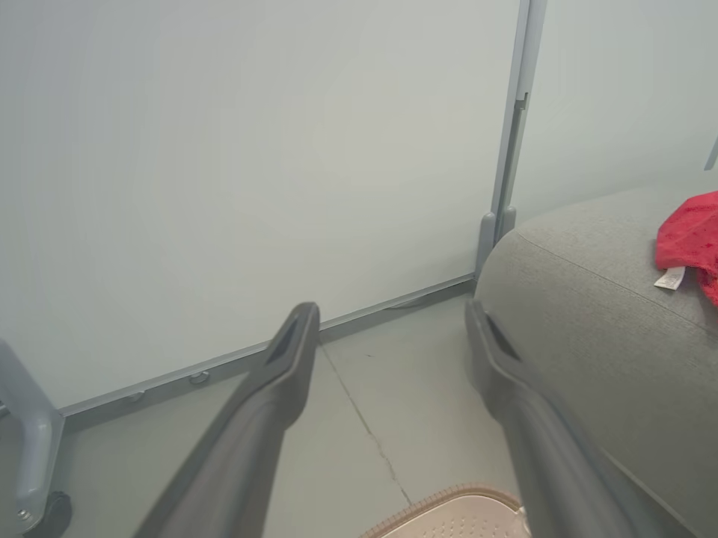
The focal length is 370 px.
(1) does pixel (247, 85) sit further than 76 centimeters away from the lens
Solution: nope
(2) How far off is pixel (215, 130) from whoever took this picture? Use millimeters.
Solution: 566 millimeters
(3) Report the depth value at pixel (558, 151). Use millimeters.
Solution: 908 millimeters
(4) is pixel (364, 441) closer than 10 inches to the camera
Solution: nope
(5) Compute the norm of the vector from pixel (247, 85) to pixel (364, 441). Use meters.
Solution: 0.606 meters
